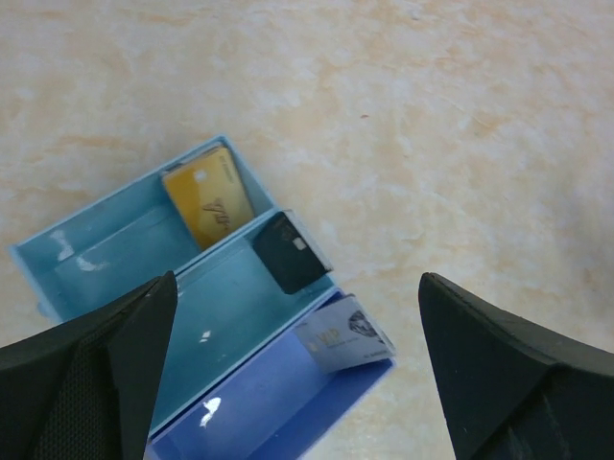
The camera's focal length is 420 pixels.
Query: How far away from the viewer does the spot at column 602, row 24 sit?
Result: roughly 59.7 cm
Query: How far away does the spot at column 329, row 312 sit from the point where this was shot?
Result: roughly 31.9 cm
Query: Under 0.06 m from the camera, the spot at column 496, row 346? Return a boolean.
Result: false
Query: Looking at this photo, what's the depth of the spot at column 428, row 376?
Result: roughly 39.2 cm
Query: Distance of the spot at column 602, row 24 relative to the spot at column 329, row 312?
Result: roughly 60.8 cm
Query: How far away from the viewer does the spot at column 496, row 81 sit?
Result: roughly 51.2 cm
